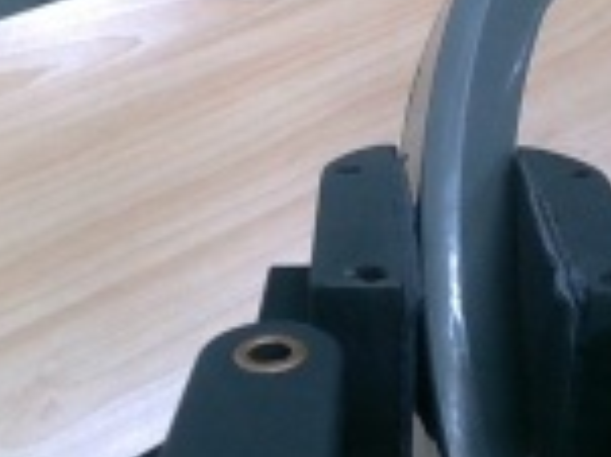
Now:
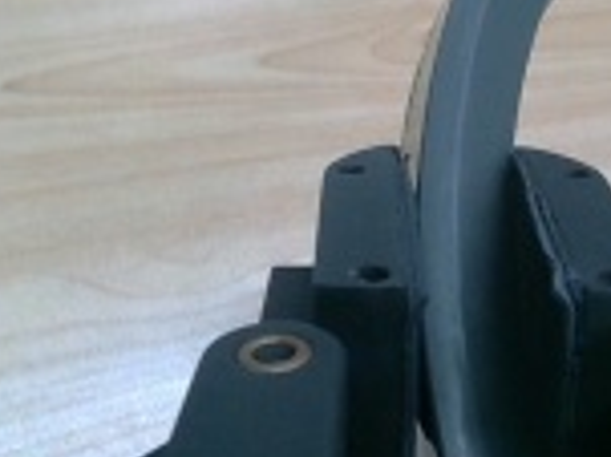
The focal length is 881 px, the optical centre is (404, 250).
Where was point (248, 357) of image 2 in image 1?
on the gripper
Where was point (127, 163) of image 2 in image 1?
out of view
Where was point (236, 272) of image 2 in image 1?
out of view
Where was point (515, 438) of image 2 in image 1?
on the gripper
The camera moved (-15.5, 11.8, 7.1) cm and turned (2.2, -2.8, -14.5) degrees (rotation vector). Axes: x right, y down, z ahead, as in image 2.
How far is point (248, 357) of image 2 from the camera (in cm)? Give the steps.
Same point in image 1: it moves with the camera, so can't triangulate
Depth by eye: about 7.5 cm
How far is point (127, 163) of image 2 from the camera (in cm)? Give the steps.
Same point in image 1: out of view, so can't triangulate
Depth by eye: about 25.0 cm
